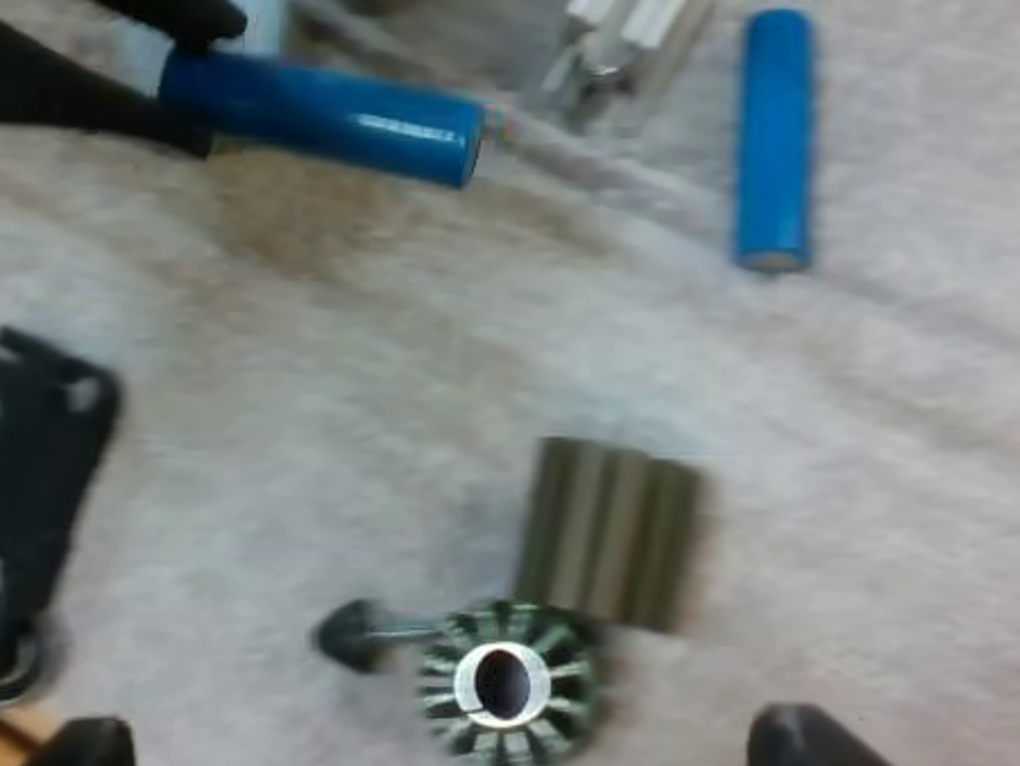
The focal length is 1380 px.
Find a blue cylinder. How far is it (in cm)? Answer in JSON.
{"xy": [318, 112], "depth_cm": 27.2}
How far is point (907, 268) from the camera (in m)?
0.344
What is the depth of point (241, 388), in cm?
38.5
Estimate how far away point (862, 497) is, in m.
0.337
